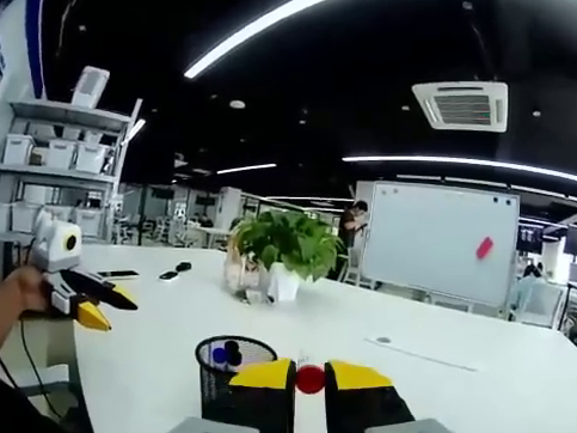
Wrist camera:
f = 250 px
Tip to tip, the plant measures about 36.1 cm.
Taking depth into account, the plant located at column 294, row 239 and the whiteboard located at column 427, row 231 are 90.2 cm apart.
